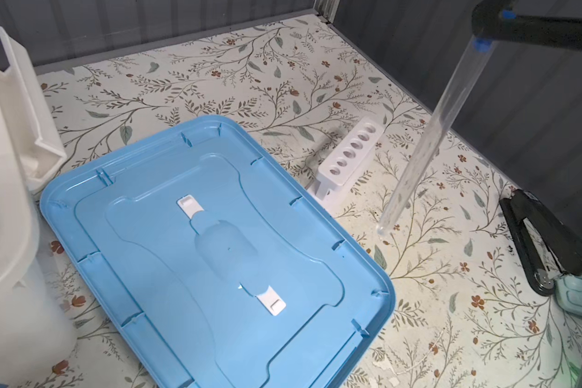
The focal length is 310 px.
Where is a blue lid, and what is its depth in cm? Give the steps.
Location: (246, 298)
Opposite edges: (131, 347), (318, 204)
Size in the image = √((318 − 131)² + (347 − 204)²) = 235 px
Physical size ≈ 24.9 cm
Distance from the camera = focal length × physical size ÷ size in the image = 310 × 24.9 ÷ 235 = 32.8 cm
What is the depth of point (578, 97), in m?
0.489
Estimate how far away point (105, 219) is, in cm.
32.4
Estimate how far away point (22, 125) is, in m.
0.165
